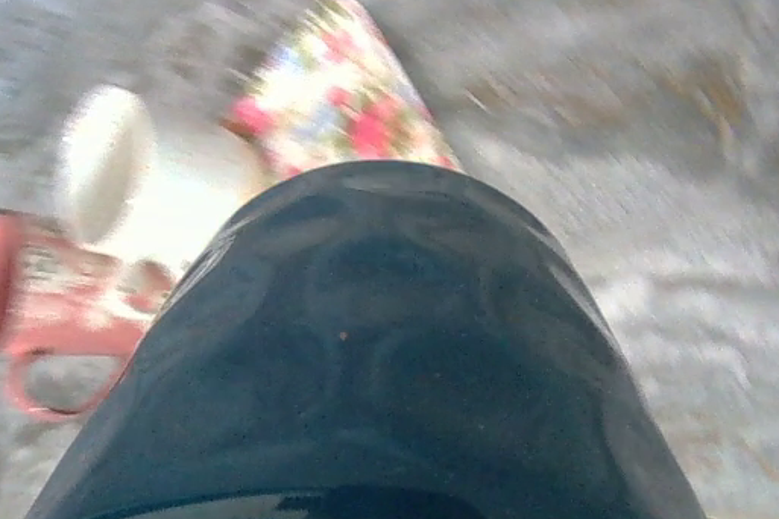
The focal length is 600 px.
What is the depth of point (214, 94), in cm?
42.0
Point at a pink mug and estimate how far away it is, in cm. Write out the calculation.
Location: (46, 296)
Endpoints: (16, 403), (77, 248)
Apparent size = √((77 − 16)² + (403 − 248)²) = 167 px
Physical size ≈ 9.7 cm
Distance from the camera = focal length × physical size ÷ apparent size = 600 × 9.7 ÷ 167 = 34.9 cm
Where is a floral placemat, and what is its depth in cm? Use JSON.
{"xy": [330, 99], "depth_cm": 34.6}
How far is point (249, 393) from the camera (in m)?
0.064
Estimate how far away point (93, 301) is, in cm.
35.5
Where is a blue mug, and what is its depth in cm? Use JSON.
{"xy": [374, 463], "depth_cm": 5.7}
